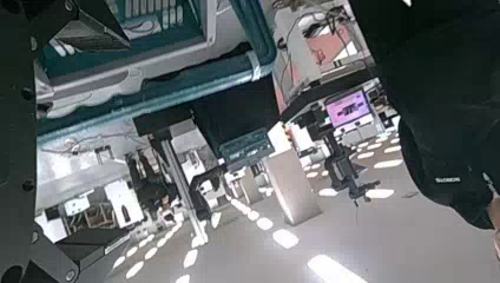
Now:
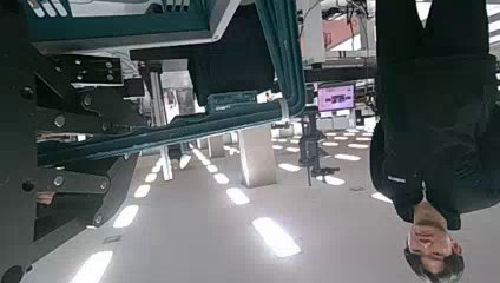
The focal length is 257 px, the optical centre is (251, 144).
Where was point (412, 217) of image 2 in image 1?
[489, 222]
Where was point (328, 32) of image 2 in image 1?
[318, 49]
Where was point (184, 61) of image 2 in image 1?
[189, 121]
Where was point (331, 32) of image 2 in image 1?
[321, 47]
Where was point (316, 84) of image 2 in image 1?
[321, 101]
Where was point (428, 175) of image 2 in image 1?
[485, 165]
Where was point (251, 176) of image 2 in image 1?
[294, 212]
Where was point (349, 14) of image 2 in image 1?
[332, 24]
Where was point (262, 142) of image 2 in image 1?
[294, 174]
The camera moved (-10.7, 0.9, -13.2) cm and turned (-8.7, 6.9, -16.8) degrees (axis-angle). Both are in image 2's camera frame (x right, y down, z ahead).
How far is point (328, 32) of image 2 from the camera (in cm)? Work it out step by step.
Same point in image 1: (318, 49)
Lens distortion: small
Corrected for the turn = (318, 49) rotated by (8.7, -6.9, 16.8) degrees = (320, 26)
Disparity in x = 320 - 328 = -8 px, too small to triangulate
Estimated depth: about 252.5 cm
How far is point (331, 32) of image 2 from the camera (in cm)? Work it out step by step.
Same point in image 1: (321, 47)
Lens distortion: small
Corrected for the turn = (321, 47) rotated by (8.7, -6.9, 16.8) degrees = (324, 25)
Disparity in x = 324 - 331 = -7 px, too small to triangulate
Estimated depth: about 255.9 cm
